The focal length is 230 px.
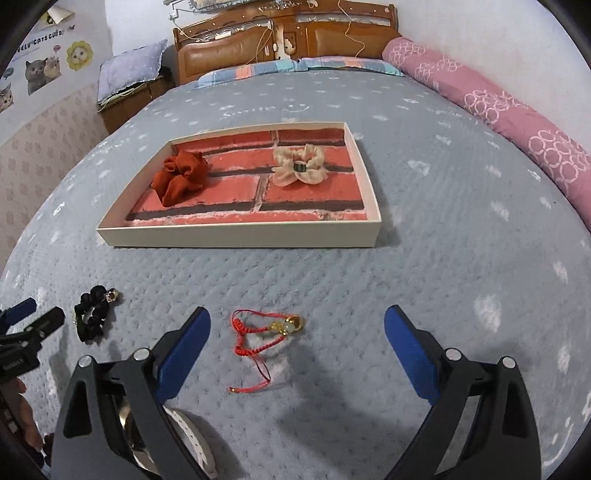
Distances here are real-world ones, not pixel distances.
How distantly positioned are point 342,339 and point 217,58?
6.219ft

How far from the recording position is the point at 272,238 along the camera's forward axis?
0.202 m

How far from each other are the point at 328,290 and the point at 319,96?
64.5 centimetres

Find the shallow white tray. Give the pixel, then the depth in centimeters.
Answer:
[236,237], 20.3 centimeters

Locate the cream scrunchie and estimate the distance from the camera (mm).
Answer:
(299, 164), 269 mm

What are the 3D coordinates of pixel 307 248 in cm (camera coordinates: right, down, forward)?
(1.0, 0.6, 21.3)

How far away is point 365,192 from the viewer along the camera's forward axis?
9.23 inches

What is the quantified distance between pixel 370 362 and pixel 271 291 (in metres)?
0.097

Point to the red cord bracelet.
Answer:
(255, 339)

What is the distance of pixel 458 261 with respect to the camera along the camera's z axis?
18.4 cm

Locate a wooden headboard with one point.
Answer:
(296, 41)

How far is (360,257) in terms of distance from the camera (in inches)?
7.92

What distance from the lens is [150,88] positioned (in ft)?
3.711

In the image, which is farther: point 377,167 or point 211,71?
point 211,71

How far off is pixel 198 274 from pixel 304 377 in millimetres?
132

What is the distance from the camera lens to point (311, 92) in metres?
0.648

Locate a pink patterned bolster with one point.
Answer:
(480, 92)

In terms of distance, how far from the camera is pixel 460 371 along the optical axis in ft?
0.173

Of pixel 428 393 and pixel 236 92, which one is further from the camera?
pixel 236 92

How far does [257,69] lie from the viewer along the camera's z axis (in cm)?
104.8

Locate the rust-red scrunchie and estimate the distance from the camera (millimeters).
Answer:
(181, 175), 266 millimeters

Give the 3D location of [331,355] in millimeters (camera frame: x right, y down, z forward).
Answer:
(25, 81, 148)
